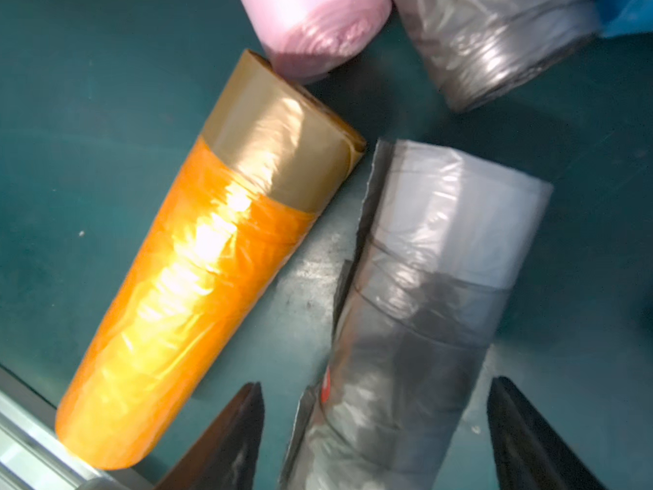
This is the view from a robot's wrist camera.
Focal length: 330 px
Should the hand be moved left or right to match up with the grey roll seen at x=496, y=3?

right

Should the arm shift up or down, in the image from its camera, to be aimed at the grey roll seen at x=496, y=3?

up

By how much should the gripper move forward to bring its tips level with the grey roll seen at x=496, y=3 (mm)? Roughly is fine.

28mm

